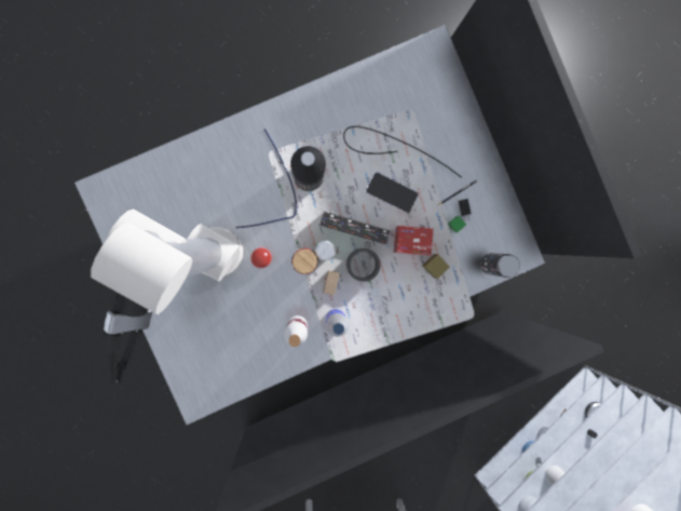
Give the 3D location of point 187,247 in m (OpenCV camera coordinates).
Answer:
(-0.302, -0.015, 1.028)

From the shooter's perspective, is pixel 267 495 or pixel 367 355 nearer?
pixel 267 495

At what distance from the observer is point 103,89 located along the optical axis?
2088 millimetres

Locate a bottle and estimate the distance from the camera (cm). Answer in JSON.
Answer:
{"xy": [296, 331], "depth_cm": 134.1}

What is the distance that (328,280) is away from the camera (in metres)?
1.476

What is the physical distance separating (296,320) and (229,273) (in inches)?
9.26

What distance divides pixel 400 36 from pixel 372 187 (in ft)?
3.161

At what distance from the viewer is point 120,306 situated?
104.7 centimetres

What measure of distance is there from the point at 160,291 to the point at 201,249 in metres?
0.321

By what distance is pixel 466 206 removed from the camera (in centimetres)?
151.4

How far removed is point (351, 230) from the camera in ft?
4.842

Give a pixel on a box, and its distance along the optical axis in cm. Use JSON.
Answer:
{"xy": [354, 228], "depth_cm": 147.6}

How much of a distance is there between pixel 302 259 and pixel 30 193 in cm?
135.9

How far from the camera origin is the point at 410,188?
1519mm

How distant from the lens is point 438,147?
5.019ft

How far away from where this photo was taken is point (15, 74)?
2068 mm

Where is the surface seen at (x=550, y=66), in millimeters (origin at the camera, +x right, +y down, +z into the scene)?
(504, -452, 1245)

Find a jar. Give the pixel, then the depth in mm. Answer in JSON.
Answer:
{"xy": [500, 265], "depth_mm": 1395}

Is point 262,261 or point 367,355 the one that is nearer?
point 262,261
